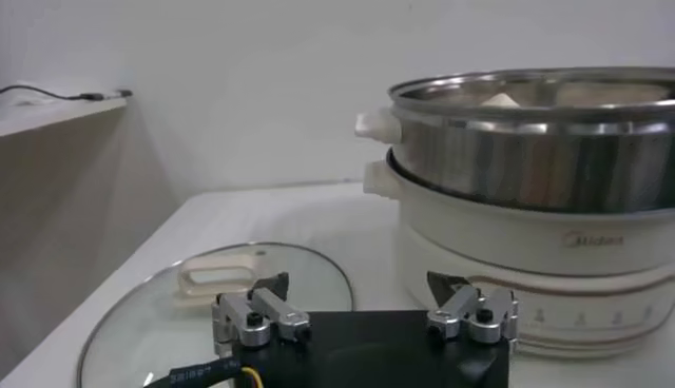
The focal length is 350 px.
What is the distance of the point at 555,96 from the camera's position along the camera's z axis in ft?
1.424

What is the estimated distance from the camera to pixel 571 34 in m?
0.610

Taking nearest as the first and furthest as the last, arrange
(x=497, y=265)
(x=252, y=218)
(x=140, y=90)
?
(x=497, y=265), (x=252, y=218), (x=140, y=90)

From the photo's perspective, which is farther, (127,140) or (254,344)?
(127,140)

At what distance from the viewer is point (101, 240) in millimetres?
830

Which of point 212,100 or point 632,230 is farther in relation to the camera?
point 212,100

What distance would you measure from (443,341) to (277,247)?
0.389 meters

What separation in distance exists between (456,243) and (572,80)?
289 mm

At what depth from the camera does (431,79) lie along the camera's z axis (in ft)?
1.417

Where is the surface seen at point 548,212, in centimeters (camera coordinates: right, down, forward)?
(14.8, 0.9, 24.2)

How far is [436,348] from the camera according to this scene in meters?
0.146

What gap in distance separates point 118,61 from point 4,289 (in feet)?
2.296

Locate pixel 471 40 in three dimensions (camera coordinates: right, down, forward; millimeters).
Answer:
(246, -291, 634)

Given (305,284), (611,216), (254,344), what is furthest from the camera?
(305,284)

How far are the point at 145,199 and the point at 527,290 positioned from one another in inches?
30.75

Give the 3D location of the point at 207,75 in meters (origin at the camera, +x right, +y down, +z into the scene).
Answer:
(-0.255, -0.243, 0.677)

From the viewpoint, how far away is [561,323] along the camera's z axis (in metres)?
0.271

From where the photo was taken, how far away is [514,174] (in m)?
0.245

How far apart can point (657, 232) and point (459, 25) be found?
0.510m

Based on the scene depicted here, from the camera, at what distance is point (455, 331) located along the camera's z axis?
15.4 cm

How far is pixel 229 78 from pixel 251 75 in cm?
4.5

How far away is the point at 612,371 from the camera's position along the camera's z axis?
28.9 cm

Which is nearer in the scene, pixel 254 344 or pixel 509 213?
pixel 254 344
